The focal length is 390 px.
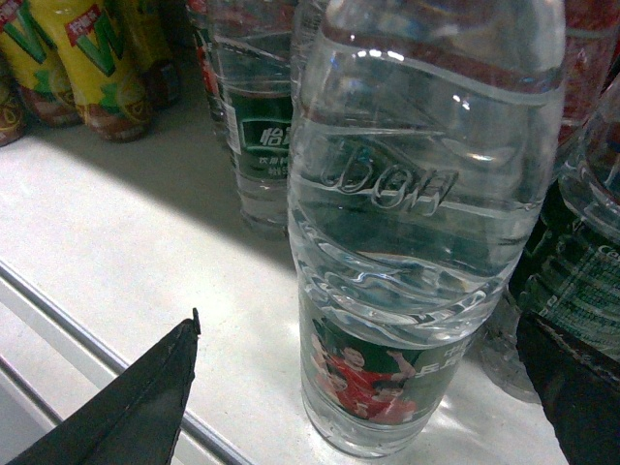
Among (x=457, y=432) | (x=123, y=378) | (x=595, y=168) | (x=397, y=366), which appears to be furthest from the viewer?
(x=457, y=432)

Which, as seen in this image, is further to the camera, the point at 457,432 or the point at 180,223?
the point at 180,223

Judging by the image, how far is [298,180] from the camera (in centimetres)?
8.9

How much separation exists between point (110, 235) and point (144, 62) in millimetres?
186

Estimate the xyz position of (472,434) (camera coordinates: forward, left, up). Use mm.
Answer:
(197, -79, -99)

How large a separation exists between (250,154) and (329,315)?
15.9 cm

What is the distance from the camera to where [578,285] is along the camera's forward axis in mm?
146

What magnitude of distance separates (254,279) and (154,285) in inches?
2.68

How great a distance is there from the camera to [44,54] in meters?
0.36

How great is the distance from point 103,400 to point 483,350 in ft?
0.64

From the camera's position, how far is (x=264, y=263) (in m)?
0.28

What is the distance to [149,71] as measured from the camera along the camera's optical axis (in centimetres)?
38.3

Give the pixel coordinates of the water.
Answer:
(407, 241)

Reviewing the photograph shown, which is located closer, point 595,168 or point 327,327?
point 327,327

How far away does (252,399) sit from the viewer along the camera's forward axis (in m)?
0.21

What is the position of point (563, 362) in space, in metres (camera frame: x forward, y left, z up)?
(0.083, -0.053, -0.026)

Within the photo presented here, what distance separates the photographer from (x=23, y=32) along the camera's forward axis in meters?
0.34

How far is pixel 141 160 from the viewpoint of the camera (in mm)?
367
